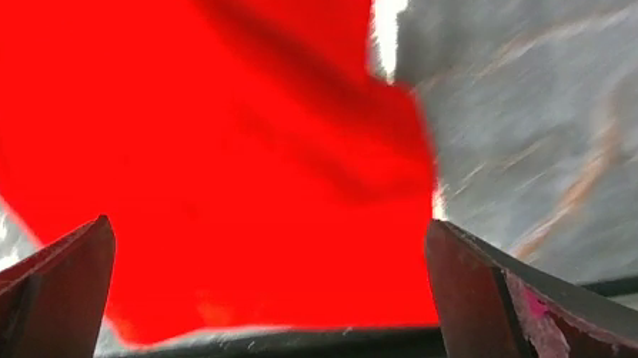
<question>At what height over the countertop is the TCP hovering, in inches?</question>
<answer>1.5 inches.</answer>
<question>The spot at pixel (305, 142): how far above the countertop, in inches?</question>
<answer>0.0 inches.</answer>
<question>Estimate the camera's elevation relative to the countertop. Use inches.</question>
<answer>6.8 inches.</answer>
